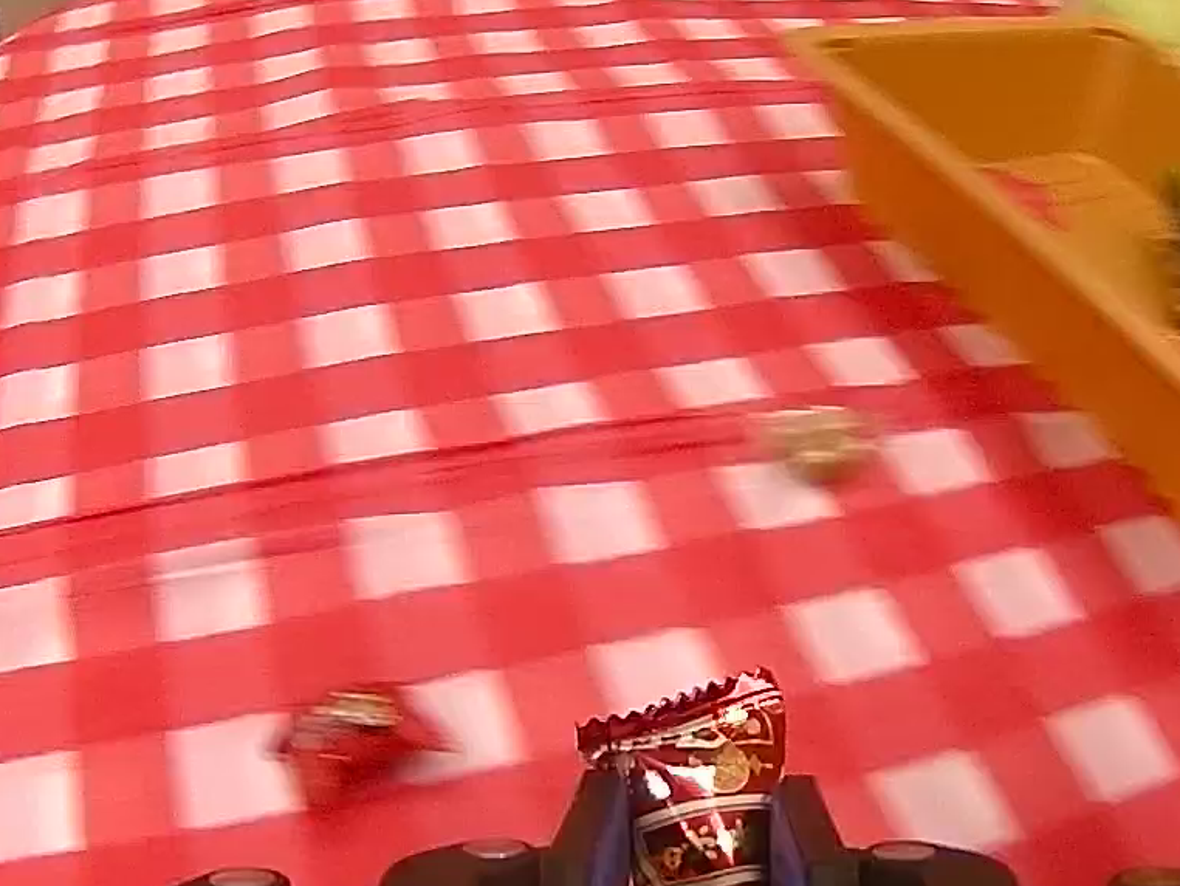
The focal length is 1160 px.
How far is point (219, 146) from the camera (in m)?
0.446
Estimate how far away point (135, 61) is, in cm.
50.2
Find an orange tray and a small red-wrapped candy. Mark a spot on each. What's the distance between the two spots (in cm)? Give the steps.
Orange tray: pixel (1066, 106), depth ≈ 52.1 cm
Small red-wrapped candy: pixel (352, 736), depth ≈ 25.5 cm
Difference in the image plane ≈ 36.0 cm
Depth difference = 52.1 - 25.5 = 26.6 cm
Straight-line distance = √(difference in the image plane² + depth difference²) = √(36.0² + 26.6²) = 44.8 cm
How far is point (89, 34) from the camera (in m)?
0.522
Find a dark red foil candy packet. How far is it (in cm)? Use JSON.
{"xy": [697, 756], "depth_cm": 15.2}
